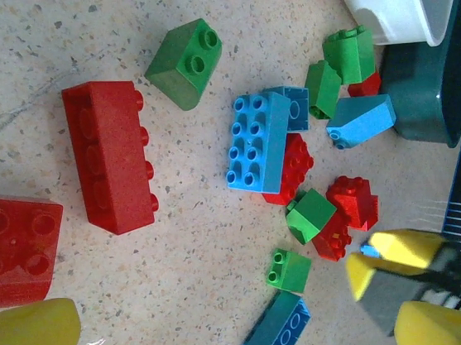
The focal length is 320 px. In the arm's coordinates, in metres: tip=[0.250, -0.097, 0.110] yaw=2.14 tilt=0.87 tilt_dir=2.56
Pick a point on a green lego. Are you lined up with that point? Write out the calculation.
Green lego: at (180, 69)
Where the gripper would land if lowered vertically: (90, 244)
Offset right in the image ≈ 0.035 m
Offset up in the image ≈ 0.084 m
Image right, in the arm's axes = (cos(yaw), sin(yaw)) = (cos(2.14), sin(2.14)) = (-0.539, 0.842)
Image up, in the arm's axes = (-sin(yaw), cos(yaw)) = (-0.842, -0.539)
Move = offset right × image right + offset up × image up = 0.035 × (-0.539, 0.842) + 0.084 × (-0.842, -0.539) = (-0.090, -0.016) m
New position = tip + move = (0.250, -0.097) + (-0.090, -0.016) = (0.160, -0.113) m
Distance to move = √((-0.090)² + (-0.016)²) = 0.091 m
Lined up (within 0.02 m)? 0.091 ≥ 0.02, so no
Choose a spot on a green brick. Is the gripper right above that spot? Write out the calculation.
Green brick: at (290, 270)
Where the gripper would land if lowered vertically: (90, 244)
Offset right in the image ≈ 0.154 m
Offset up in the image ≈ -0.054 m
Image right, in the arm's axes = (cos(yaw), sin(yaw)) = (cos(2.14), sin(2.14)) = (-0.539, 0.842)
Image up, in the arm's axes = (-sin(yaw), cos(yaw)) = (-0.842, -0.539)
Move = offset right × image right + offset up × image up = 0.154 × (-0.539, 0.842) + (-0.054) × (-0.842, -0.539) = (-0.038, 0.159) m
New position = tip + move = (0.250, -0.097) + (-0.038, 0.159) = (0.212, 0.062) m
Distance to move = √((-0.038)² + 0.159²) = 0.163 m
Lined up (within 0.02 m)? 0.163 ≥ 0.02, so no
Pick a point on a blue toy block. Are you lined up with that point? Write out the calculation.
Blue toy block: at (361, 117)
Where the gripper would land if lowered vertically: (90, 244)
Offset right in the image ≈ 0.235 m
Offset up in the image ≈ 0.075 m
Image right, in the arm's axes = (cos(yaw), sin(yaw)) = (cos(2.14), sin(2.14)) = (-0.539, 0.842)
Image up, in the arm's axes = (-sin(yaw), cos(yaw)) = (-0.842, -0.539)
Move = offset right × image right + offset up × image up = 0.235 × (-0.539, 0.842) + 0.075 × (-0.842, -0.539) = (-0.190, 0.157) m
New position = tip + move = (0.250, -0.097) + (-0.190, 0.157) = (0.060, 0.060) m
Distance to move = √((-0.190)² + 0.157²) = 0.246 m
Lined up (within 0.02 m)? 0.246 ≥ 0.02, so no
